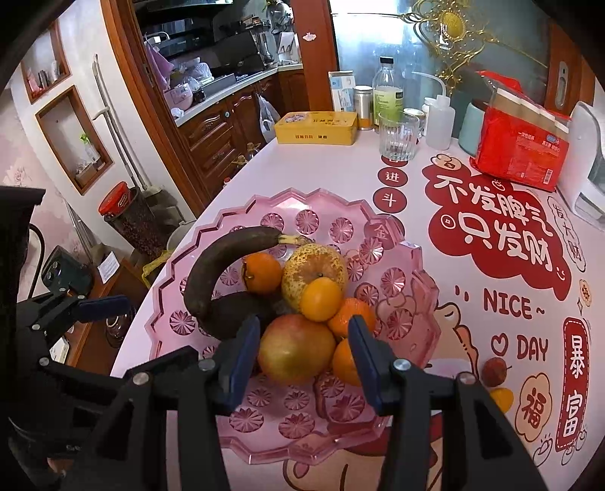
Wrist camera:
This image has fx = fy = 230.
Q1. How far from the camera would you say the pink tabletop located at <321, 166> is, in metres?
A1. 0.418 m

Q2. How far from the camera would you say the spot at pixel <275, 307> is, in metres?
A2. 0.219 m

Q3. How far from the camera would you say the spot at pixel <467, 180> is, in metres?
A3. 0.351 m

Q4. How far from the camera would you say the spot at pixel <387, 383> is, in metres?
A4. 0.071 m

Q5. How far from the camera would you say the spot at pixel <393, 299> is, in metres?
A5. 0.205 m

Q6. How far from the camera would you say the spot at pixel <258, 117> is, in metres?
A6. 1.519 m

